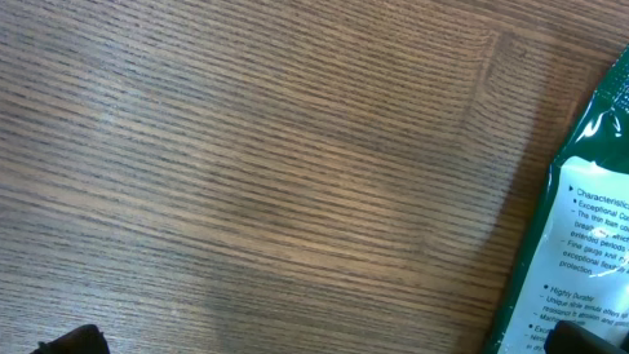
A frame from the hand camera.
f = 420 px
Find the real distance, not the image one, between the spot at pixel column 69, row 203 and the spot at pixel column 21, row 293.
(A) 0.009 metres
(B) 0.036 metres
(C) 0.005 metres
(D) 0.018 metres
B
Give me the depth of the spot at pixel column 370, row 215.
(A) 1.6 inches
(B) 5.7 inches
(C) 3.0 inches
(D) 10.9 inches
B
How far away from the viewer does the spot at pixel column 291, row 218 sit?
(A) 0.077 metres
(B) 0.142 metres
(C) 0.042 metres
B
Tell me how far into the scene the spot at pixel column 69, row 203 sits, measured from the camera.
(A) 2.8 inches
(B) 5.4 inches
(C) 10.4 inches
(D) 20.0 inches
B
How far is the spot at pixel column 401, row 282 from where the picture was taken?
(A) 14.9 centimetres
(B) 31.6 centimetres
A
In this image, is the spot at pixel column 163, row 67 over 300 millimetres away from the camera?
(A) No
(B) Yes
A
